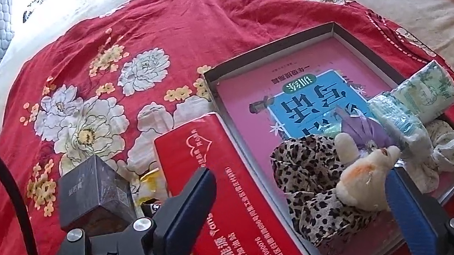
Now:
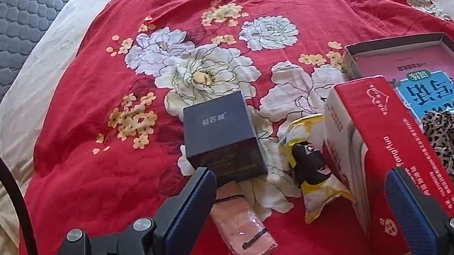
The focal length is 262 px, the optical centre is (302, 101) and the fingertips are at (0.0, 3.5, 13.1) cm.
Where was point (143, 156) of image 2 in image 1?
[51, 223]
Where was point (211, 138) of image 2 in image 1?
[74, 208]
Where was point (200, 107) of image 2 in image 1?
[68, 175]
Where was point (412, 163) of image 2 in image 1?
[230, 229]
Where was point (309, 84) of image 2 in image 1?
[169, 126]
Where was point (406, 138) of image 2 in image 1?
[226, 196]
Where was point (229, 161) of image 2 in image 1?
[96, 226]
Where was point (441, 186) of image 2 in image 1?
out of view
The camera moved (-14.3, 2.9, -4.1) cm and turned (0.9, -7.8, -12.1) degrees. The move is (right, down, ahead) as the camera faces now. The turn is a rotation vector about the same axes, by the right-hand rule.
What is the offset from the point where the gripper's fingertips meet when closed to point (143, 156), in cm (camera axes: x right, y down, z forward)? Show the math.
Match in image 1: (51, 223)
Lens distortion: too large to triangulate
Depth ≈ 28.8 cm
Right of the camera ≈ -20.5 cm
Down from the camera ≈ 7.2 cm
Offset = (right, down, depth) - fingertips = (-20.5, 7.2, 28.8) - (0.0, 3.5, 13.1) = (-20.5, 3.7, 15.7) cm
Between the fingers? no
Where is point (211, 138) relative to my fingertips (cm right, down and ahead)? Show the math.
Match in image 1: (74, 208)
Lens distortion: too large to triangulate
Depth ≈ 24.8 cm
Right of the camera ≈ -9.1 cm
Down from the camera ≈ 3.8 cm
Offset = (right, down, depth) - fingertips = (-9.1, 3.8, 24.8) - (0.0, 3.5, 13.1) = (-9.1, 0.3, 11.7) cm
Between the fingers? no
